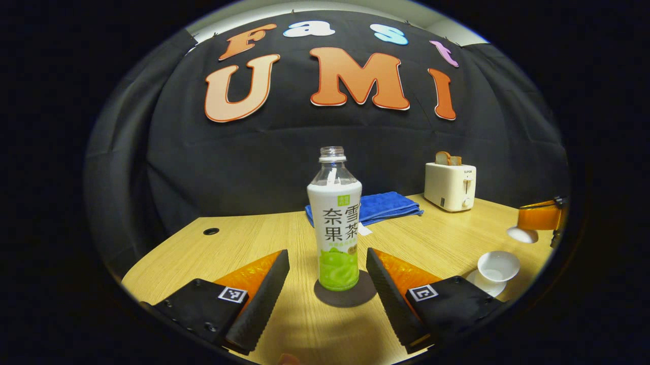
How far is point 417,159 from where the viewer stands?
22.21 inches

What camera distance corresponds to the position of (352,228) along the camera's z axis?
16.5 cm

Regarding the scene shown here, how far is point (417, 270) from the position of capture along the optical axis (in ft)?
0.29

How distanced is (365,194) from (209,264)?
529 millimetres

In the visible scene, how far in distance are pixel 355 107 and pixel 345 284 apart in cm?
54.9

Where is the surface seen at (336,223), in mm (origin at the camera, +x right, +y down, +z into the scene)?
(11, 44, 159)

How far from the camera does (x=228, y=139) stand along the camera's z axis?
0.46m

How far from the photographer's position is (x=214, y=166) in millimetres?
473

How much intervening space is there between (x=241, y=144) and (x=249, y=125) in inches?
2.95

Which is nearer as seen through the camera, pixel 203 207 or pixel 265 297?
pixel 265 297

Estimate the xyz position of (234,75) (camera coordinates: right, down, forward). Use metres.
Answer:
(-0.338, -0.463, 0.393)

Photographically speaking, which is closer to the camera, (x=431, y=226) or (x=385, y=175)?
(x=431, y=226)

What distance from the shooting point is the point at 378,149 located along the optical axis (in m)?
0.53

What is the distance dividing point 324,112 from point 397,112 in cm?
27.2

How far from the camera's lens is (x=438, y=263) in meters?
0.20

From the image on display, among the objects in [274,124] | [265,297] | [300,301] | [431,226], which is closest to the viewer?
[265,297]

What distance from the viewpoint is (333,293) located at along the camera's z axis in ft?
0.57

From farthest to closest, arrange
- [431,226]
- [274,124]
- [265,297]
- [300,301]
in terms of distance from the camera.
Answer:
1. [274,124]
2. [431,226]
3. [300,301]
4. [265,297]

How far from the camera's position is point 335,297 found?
0.549 ft

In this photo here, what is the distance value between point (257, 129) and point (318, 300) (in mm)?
534

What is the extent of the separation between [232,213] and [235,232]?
15.6cm

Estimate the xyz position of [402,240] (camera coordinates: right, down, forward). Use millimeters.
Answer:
(166, 134, 302)

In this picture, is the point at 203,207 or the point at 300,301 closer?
the point at 300,301
